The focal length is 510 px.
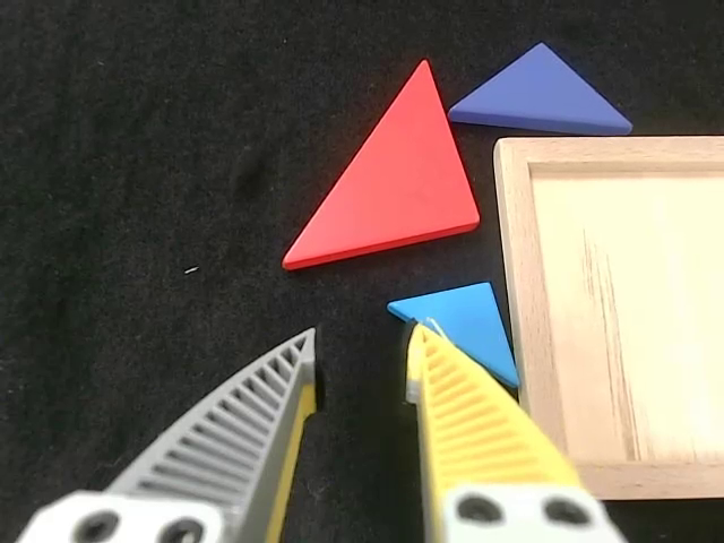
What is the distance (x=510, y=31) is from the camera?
0.205 m

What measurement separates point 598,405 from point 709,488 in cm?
3.7

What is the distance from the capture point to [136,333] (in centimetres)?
16.5

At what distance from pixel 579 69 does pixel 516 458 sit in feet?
0.553

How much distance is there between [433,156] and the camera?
0.174m

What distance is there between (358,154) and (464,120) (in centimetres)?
4.5

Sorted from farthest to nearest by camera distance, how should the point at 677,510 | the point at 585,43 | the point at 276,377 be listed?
1. the point at 585,43
2. the point at 677,510
3. the point at 276,377

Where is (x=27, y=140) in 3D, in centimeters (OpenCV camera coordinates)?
(-11.5, -4.5, 18.5)

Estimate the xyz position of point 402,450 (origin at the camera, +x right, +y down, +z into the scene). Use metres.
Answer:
(0.016, 0.056, 0.157)

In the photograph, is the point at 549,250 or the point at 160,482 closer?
the point at 160,482

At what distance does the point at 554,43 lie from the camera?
20.3 centimetres

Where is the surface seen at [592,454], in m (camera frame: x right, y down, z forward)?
(0.071, 0.055, 0.152)

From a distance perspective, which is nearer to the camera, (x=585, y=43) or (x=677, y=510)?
(x=677, y=510)

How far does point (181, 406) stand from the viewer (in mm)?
158

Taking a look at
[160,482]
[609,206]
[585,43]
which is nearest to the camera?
[160,482]

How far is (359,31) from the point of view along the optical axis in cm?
20.3

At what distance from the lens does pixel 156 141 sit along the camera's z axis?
186 millimetres

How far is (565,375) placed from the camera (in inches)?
6.31

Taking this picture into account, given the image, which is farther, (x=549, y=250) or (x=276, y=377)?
(x=549, y=250)

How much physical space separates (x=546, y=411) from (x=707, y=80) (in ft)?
0.485

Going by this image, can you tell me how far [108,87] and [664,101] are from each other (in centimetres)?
21.0

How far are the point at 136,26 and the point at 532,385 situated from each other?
194mm

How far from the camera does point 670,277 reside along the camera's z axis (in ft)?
0.564
